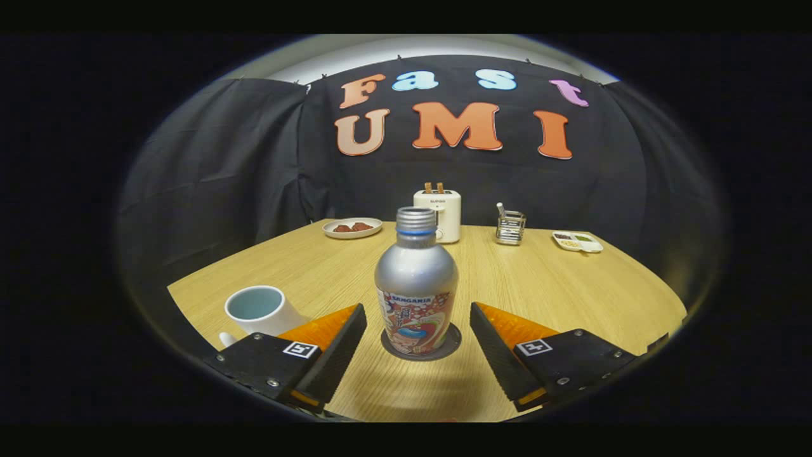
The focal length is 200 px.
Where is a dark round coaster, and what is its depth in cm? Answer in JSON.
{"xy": [451, 346], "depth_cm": 21.0}
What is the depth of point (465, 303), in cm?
30.4
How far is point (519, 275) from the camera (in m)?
0.388
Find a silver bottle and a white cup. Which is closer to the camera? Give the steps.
Silver bottle: at (416, 285), depth ≈ 15.0 cm
White cup: at (261, 310), depth ≈ 17.6 cm
Compare the depths: 15.0 < 17.6
Closer to the camera: silver bottle
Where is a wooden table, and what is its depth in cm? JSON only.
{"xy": [558, 285], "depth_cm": 32.3}
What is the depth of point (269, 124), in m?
0.789
